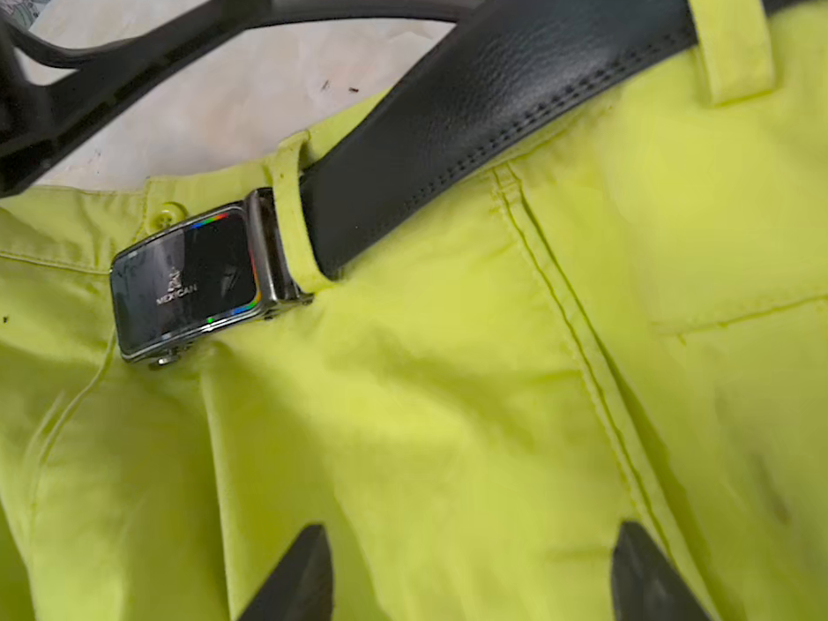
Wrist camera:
To fit around the buckle, the fingers should spread 3.8 centimeters.
Measured from the camera, the closer of the strap located at (591, 16) and the buckle is the strap.
The 3D distance between the buckle located at (203, 277) and the strap located at (591, 16) comes to 14.4 centimeters.
